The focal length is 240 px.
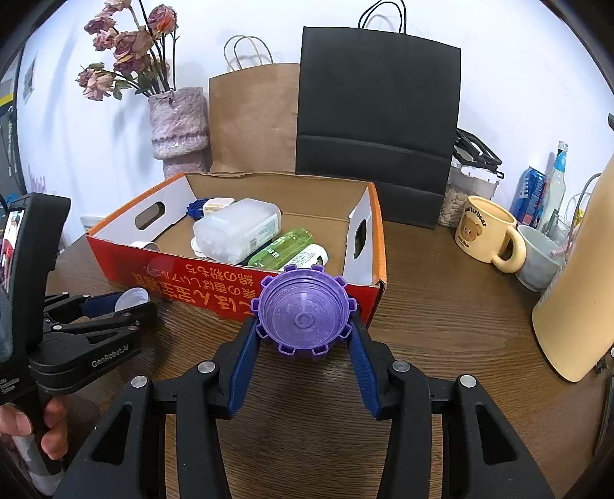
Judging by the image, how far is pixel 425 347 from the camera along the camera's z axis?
181 millimetres

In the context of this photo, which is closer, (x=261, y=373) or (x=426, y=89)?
(x=261, y=373)

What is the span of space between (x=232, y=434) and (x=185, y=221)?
331 millimetres

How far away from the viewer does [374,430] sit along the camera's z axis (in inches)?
4.95

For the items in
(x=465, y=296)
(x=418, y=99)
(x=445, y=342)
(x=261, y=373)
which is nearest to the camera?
(x=261, y=373)

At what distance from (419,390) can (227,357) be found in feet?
0.232

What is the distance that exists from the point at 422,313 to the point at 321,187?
223 mm

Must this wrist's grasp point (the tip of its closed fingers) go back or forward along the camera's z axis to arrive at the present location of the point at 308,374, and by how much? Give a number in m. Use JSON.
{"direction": "forward", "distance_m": 0.034}

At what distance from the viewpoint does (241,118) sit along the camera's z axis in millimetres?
379

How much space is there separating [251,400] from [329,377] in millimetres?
60

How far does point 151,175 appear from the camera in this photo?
0.565 metres

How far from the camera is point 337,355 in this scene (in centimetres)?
17.8

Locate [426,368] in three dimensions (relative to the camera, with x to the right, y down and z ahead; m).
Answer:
(0.103, 0.091, 0.164)

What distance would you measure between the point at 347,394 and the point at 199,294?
144mm

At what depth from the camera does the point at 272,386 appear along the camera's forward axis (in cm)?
15.5

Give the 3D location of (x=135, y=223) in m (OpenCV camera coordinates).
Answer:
(-0.237, -0.052, 0.268)

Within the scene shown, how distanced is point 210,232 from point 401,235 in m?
0.269

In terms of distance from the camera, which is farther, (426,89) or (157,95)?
(157,95)

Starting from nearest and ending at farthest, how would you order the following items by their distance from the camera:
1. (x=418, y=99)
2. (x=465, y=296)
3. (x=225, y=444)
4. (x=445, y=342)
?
1. (x=225, y=444)
2. (x=445, y=342)
3. (x=465, y=296)
4. (x=418, y=99)

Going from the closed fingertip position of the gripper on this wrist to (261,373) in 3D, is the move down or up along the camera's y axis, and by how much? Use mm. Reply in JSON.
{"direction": "down", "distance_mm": 50}

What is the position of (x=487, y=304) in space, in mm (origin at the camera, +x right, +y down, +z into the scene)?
(222, 54, 219)

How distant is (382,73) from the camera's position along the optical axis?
0.251 meters

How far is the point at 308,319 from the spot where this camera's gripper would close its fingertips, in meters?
0.011

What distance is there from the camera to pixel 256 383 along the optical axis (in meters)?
0.156

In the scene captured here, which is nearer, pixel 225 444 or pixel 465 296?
pixel 225 444

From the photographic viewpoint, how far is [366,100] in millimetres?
282

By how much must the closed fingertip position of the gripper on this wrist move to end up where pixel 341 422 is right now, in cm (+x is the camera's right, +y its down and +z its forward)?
(2.5, 7.5, 0.3)
